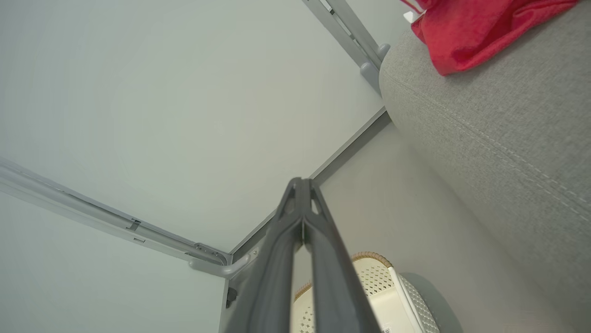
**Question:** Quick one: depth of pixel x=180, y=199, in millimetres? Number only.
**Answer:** 854

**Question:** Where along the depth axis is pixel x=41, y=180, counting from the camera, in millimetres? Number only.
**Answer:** 731

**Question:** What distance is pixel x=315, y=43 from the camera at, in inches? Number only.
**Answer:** 24.8

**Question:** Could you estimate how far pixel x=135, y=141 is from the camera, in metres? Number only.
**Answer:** 0.713

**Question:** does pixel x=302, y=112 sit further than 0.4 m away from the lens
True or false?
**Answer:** true

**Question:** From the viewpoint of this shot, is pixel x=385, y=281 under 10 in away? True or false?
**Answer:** false

